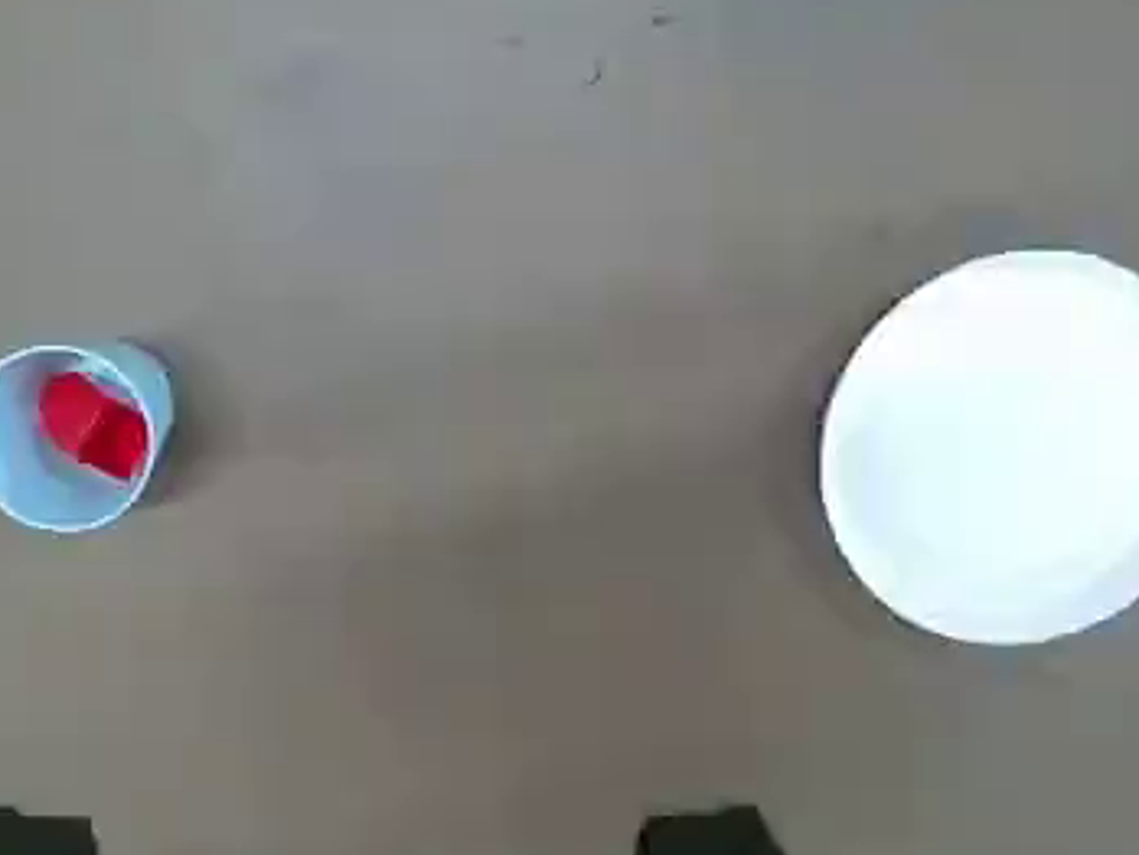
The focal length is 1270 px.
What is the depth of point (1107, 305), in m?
0.56
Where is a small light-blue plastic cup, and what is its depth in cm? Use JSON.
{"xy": [47, 491], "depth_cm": 53.4}
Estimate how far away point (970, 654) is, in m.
0.61
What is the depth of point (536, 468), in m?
0.59
